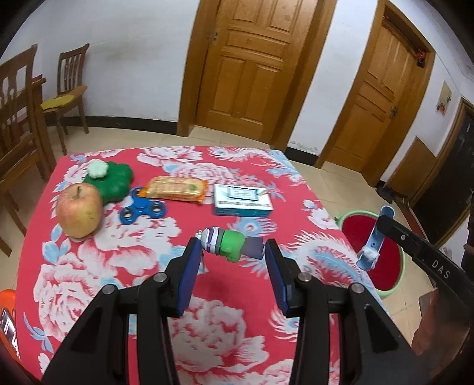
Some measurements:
Question: Sliding the apple straight sideways in the image until it meets the snack packet at 162,187, which direction would it travel: left or right?
Answer: right

Question: Would the snack packet at 162,187 take up less of the picture if it were relocated to the apple's position?
Answer: no

Question: If the lens is focused on the snack packet at 162,187, should I tell the photographer to turn the focus farther or nearer to sharpen the apple?
Answer: nearer

Question: If this photo were rotated 90 degrees clockwise, would the snack packet at 162,187 be above or below the apple?
Answer: below

